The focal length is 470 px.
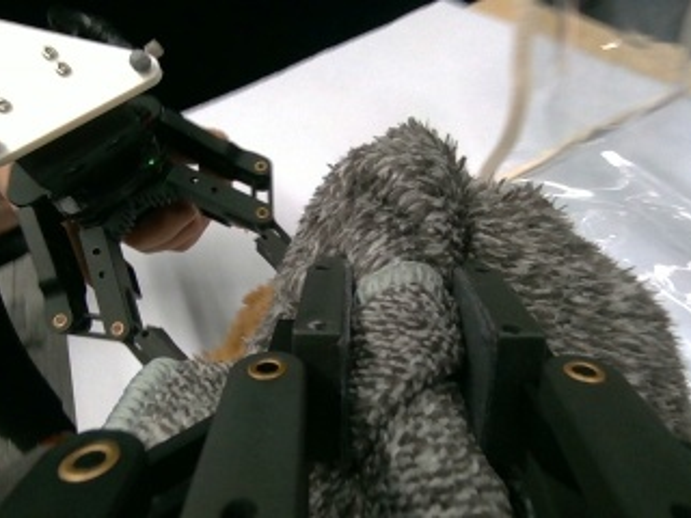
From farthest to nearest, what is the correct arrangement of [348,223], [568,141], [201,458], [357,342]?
[568,141]
[348,223]
[357,342]
[201,458]

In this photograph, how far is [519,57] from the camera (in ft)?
1.523

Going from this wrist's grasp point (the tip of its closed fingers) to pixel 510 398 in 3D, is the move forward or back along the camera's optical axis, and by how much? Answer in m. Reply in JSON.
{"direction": "back", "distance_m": 0.040}

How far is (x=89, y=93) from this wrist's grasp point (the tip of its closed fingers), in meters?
0.129

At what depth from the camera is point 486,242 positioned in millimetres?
112

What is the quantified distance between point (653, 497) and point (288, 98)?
1.633 feet

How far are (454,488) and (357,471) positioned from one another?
0.016 m

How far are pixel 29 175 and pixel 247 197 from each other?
8.9 centimetres

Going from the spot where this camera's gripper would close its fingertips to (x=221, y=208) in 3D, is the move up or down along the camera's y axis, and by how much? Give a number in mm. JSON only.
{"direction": "up", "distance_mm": 29}

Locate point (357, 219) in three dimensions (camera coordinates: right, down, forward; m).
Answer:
(0.003, -0.009, 0.105)

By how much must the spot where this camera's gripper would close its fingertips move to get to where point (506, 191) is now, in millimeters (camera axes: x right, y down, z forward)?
(32, -24, 10)

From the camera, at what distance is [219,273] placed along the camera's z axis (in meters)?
0.343

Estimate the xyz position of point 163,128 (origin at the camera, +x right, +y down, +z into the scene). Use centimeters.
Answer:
(-8.3, -6.0, 21.5)

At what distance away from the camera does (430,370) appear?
3.08 inches

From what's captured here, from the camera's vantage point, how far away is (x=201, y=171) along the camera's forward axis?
9.00 inches

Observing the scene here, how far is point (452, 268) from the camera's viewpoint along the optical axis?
3.79 inches

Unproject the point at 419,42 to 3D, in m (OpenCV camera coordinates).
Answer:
(0.084, -0.245, 0.527)

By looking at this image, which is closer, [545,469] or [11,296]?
[545,469]

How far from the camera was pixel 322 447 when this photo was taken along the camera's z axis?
0.241 ft

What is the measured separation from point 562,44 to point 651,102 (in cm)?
13.0

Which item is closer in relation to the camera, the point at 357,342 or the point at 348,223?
the point at 357,342

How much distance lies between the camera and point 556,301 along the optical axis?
10.2 cm

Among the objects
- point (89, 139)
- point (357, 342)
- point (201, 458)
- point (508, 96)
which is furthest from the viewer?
point (508, 96)

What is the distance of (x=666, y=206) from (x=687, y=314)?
8.6 centimetres

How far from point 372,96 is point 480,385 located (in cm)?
43.2

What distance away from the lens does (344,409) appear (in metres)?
0.073

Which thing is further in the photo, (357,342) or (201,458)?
(357,342)
